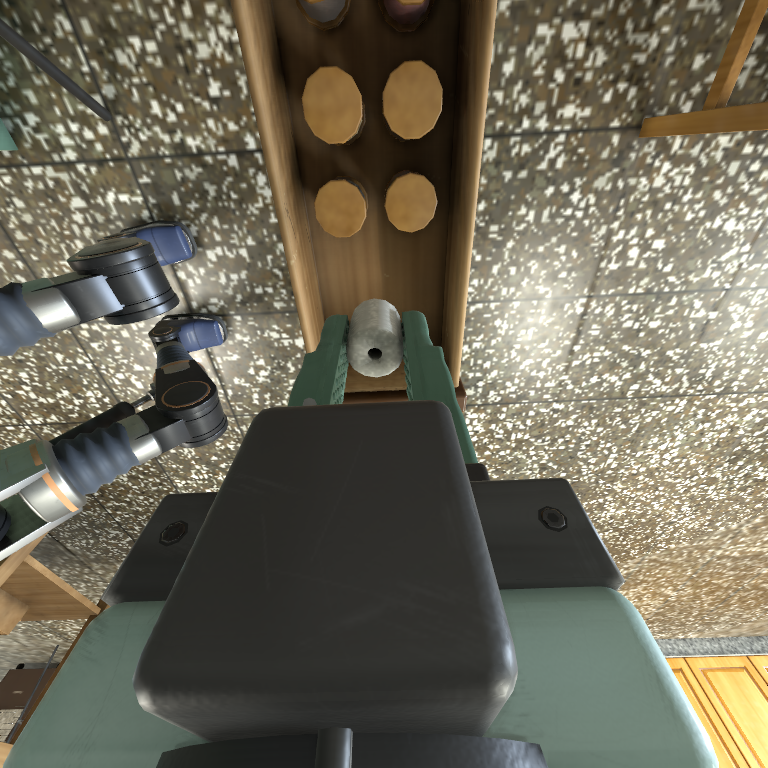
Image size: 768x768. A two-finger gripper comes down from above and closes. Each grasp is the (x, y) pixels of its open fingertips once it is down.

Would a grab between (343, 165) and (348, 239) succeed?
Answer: Yes

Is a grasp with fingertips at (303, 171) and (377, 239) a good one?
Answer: No

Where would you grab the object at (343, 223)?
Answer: [[336, 165], [349, 239]]

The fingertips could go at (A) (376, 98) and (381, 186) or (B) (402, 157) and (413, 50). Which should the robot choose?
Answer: B

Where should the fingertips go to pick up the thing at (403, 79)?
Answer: [[403, 52], [414, 155]]

